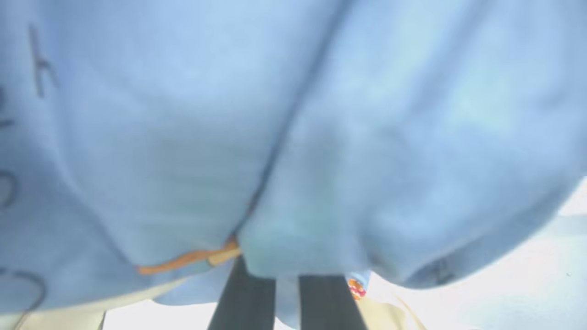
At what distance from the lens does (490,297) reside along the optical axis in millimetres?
437
